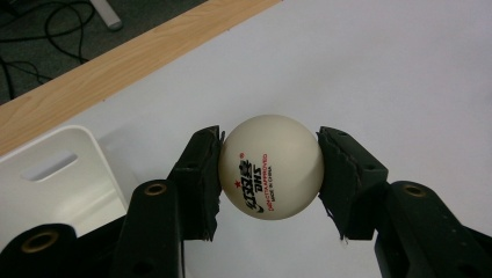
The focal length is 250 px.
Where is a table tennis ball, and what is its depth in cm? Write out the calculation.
Pixel: (270, 159)
Edge pixels: (219, 167), (323, 167)
Apparent size = 323 − 219 = 104 px
True size ≈ 3.7 cm
Depth = focal length × true size / apparent size = 250 × 3.7 / 104 = 8.9 cm
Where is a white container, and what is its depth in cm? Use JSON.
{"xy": [60, 188], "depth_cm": 24.1}
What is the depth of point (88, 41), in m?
1.230
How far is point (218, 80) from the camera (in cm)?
33.5
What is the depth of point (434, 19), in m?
0.380
